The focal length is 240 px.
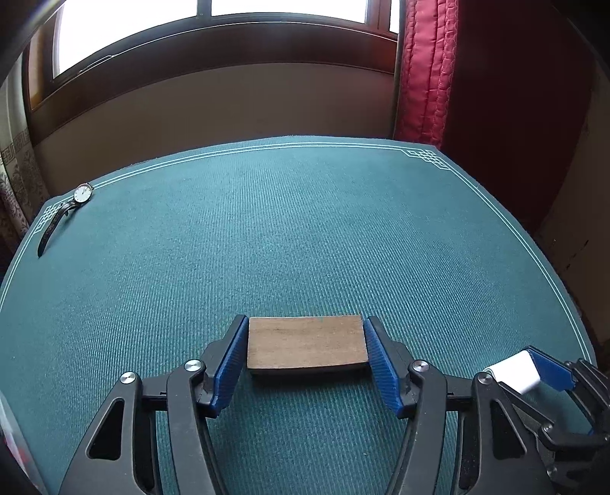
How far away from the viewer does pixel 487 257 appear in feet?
0.591

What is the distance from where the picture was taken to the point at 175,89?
14.35 inches

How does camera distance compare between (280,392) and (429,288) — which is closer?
(280,392)

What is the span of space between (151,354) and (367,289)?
0.143 metres

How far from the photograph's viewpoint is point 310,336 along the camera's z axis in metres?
0.110

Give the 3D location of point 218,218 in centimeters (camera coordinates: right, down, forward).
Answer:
(-7.3, -3.2, 18.7)

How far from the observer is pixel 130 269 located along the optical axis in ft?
0.480

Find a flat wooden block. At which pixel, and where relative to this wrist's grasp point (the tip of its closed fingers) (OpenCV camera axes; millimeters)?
(307, 345), offset (2, 7, -24)

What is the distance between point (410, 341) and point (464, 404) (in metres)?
0.068

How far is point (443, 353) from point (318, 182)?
0.628ft

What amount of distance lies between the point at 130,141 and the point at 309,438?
2.125ft

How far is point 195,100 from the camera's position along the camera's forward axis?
0.403 metres

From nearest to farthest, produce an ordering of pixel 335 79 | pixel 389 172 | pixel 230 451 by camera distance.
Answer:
pixel 230 451
pixel 389 172
pixel 335 79

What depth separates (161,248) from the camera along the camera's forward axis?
0.162 m

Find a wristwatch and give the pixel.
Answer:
(73, 202)

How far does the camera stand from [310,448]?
85 mm

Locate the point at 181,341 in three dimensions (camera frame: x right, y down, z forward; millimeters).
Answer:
(-72, 49, 117)

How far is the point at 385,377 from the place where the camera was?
0.261 feet
